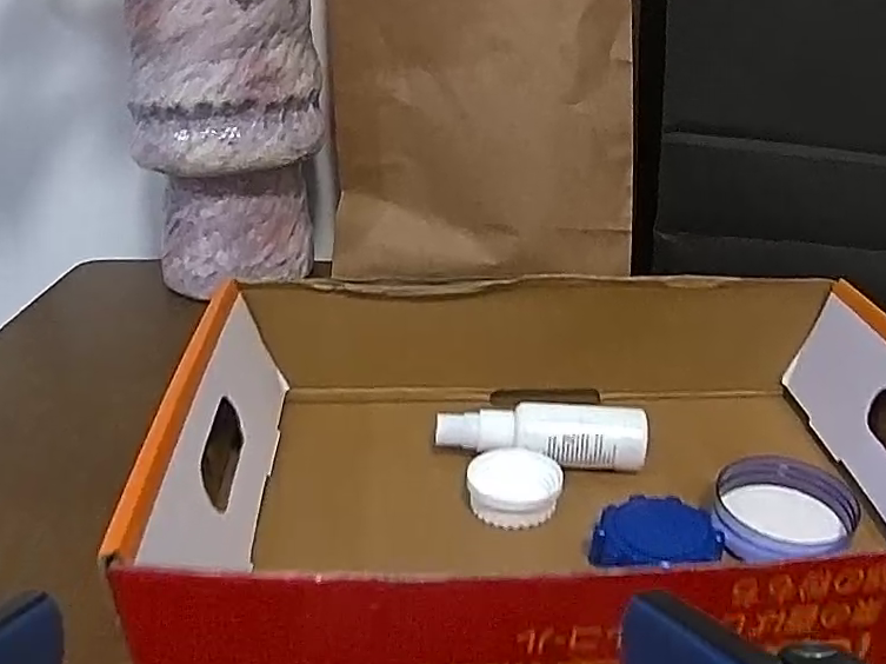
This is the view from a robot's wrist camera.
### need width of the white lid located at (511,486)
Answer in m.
0.040 m

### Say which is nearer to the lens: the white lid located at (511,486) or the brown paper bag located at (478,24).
The white lid

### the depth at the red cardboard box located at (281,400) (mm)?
453 mm

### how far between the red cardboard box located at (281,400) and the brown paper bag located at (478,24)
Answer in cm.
28.4 cm

